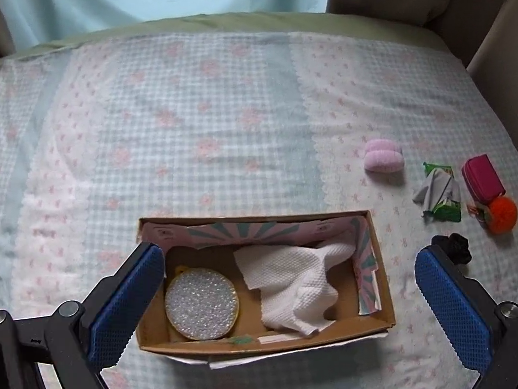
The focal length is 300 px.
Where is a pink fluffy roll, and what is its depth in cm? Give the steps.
Pixel: (382, 161)
Edge pixels: (383, 138), (383, 174)
Size in the image = 174 - 138 = 36 px
True size ≈ 6.4 cm
Depth = focal length · true size / size in the image = 300 · 6.4 / 36 = 53.3 cm
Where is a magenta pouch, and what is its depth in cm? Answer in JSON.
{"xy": [481, 176], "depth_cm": 52.7}
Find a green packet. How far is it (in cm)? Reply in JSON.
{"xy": [448, 213], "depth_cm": 50.3}
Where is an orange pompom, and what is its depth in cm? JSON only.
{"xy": [502, 214], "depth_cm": 46.6}
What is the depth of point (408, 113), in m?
0.632
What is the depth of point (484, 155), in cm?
55.0
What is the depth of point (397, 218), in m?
0.506
